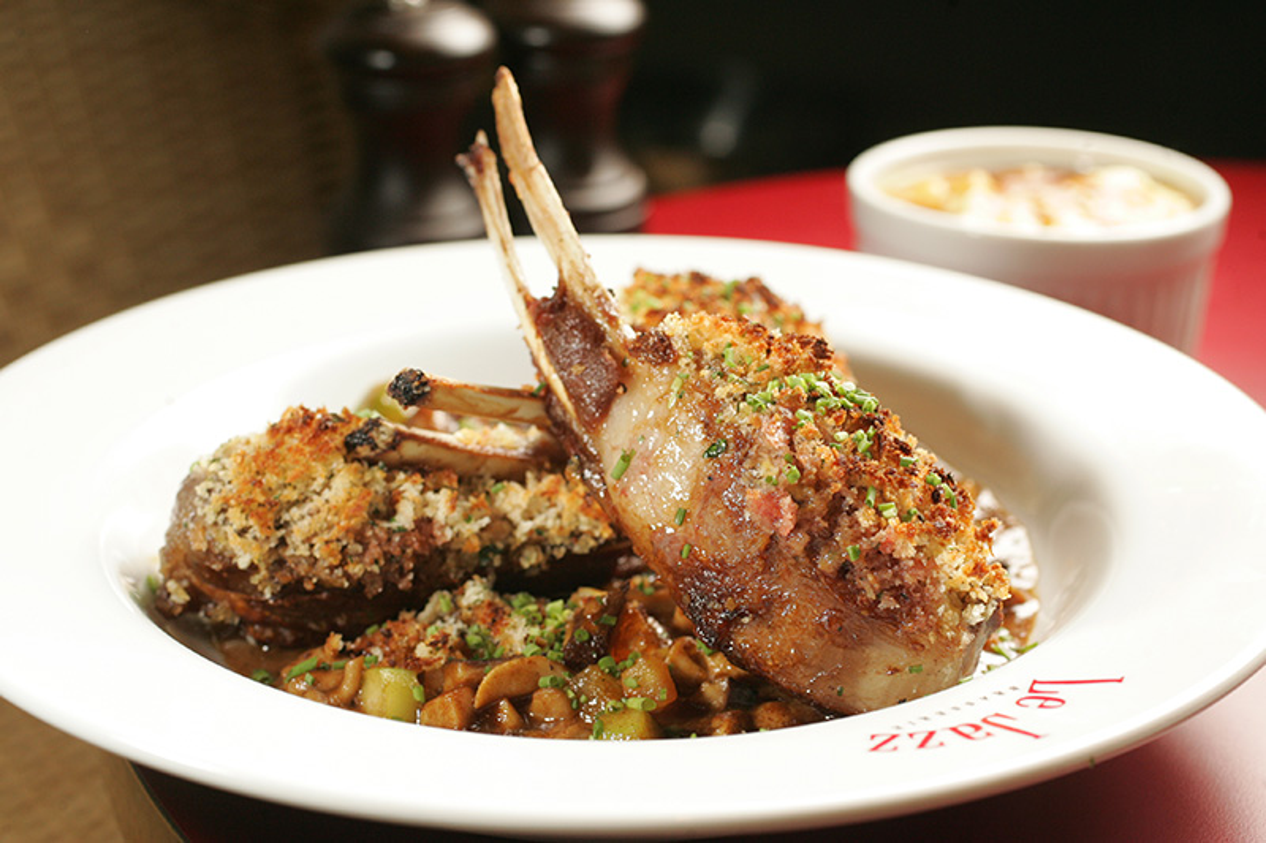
From the camera's viewpoint, the closer of the white ramekin and the seared meat located at [754, 473] is the seared meat.
The exposed rib bone located at [508, 255] has a depth from the camera of 343 millimeters.
The vector from the exposed rib bone located at [508, 255] to the white ramekin located at [1051, 257] has a length of 143 millimeters.
Between the spot at pixel [1070, 206] and the spot at pixel [757, 657], the nearer to the camera turns out to be the spot at pixel [757, 657].
As far as I can tell, the spot at pixel [1108, 445] is 351 millimeters from the camera.
